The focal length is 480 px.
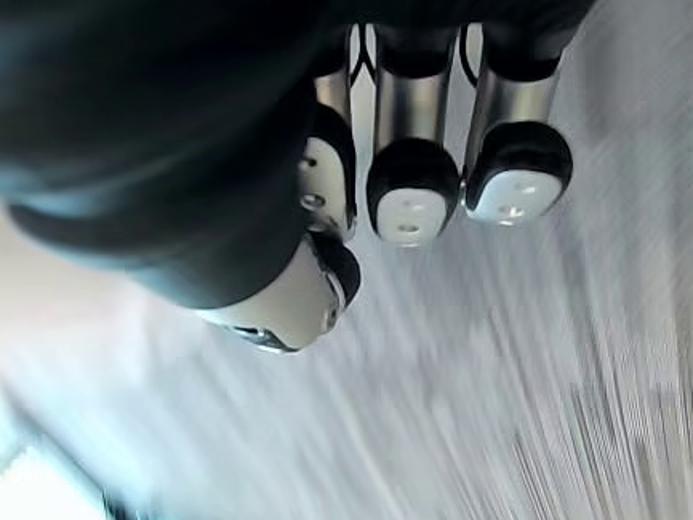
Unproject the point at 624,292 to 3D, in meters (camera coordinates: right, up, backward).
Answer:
(0.255, -0.029, -0.428)

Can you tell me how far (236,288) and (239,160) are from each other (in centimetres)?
3.1

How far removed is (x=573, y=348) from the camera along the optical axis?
48.6 centimetres

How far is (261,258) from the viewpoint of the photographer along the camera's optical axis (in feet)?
0.286

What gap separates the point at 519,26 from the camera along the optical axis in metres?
0.078

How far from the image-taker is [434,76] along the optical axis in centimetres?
9.9

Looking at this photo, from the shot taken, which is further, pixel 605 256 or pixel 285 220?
pixel 605 256

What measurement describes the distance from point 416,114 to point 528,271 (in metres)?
0.406

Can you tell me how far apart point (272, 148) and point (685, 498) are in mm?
660

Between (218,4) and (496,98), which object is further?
(496,98)

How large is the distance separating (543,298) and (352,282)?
343 millimetres

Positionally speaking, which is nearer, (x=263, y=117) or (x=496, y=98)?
(x=263, y=117)

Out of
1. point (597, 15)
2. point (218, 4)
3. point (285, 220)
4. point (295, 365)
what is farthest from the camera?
point (295, 365)

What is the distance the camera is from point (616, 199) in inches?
15.50

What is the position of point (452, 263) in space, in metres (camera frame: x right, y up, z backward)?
(0.115, -0.004, -0.516)

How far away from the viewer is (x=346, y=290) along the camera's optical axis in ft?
0.645

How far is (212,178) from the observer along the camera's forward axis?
67 mm

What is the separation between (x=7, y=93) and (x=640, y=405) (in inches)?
22.63

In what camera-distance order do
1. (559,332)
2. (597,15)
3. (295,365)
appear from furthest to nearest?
(295,365) > (559,332) > (597,15)

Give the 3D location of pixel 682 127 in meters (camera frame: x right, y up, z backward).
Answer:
(0.244, 0.096, -0.347)

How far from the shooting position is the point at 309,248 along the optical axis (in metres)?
0.104

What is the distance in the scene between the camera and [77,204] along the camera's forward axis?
0.064m

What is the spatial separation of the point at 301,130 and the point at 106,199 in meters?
0.028
